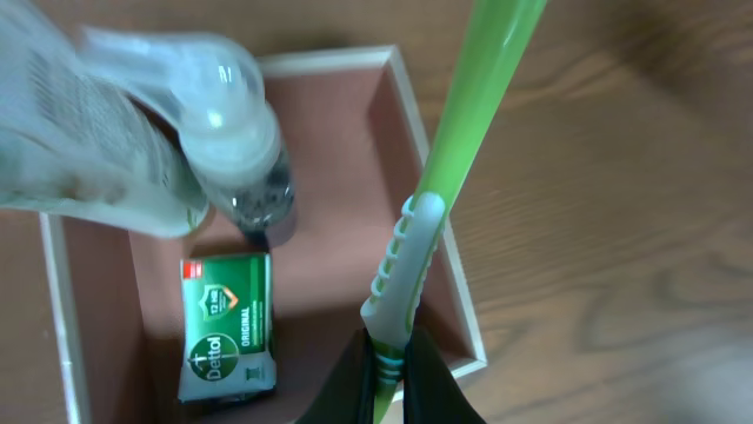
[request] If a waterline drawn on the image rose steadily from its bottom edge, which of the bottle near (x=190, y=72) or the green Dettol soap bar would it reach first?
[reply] the green Dettol soap bar
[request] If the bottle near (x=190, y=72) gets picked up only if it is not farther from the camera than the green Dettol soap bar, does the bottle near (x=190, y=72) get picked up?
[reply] yes
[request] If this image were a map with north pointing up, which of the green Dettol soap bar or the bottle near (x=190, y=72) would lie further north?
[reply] the bottle
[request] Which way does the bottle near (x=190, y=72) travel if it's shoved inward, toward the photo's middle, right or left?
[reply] right
